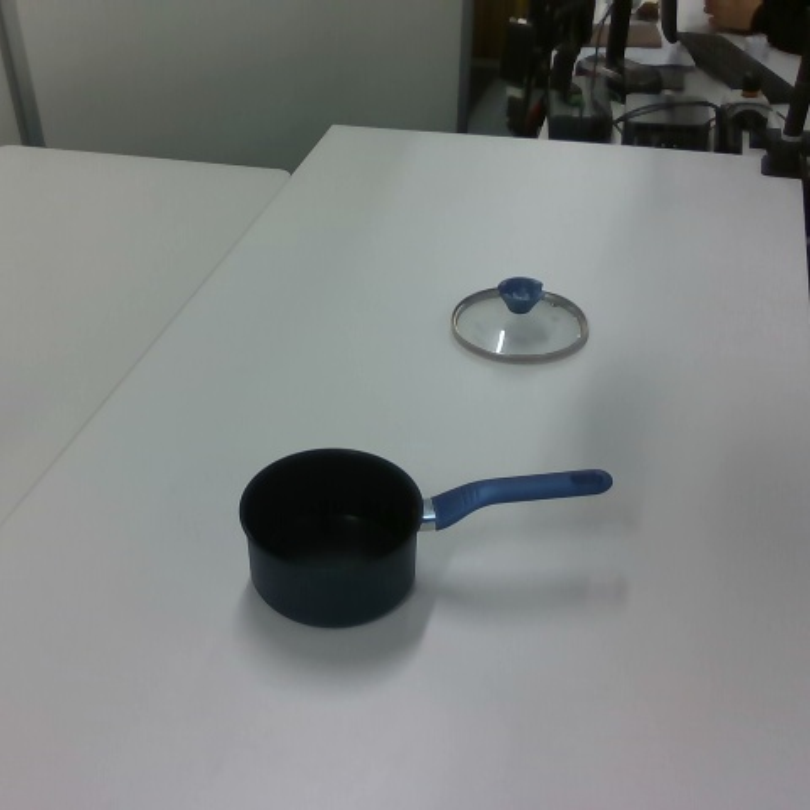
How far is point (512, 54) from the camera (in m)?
1.011
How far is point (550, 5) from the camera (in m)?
1.007
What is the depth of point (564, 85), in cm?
111.6
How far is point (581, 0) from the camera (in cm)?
99.8
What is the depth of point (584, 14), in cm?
107.8
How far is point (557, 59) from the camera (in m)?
1.107
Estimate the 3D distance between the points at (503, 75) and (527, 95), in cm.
3.8
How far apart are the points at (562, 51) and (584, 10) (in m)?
0.045
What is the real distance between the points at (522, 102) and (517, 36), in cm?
7.3
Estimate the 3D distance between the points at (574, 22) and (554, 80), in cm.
8.7
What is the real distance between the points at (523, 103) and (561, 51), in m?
0.098
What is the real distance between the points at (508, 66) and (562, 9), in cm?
7.8
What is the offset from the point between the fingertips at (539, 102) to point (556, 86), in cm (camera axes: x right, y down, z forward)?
2.5, -2.4, 2.6
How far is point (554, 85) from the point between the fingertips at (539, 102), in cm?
4.4
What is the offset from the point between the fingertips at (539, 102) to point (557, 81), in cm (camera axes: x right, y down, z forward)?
2.6, -2.8, 2.2
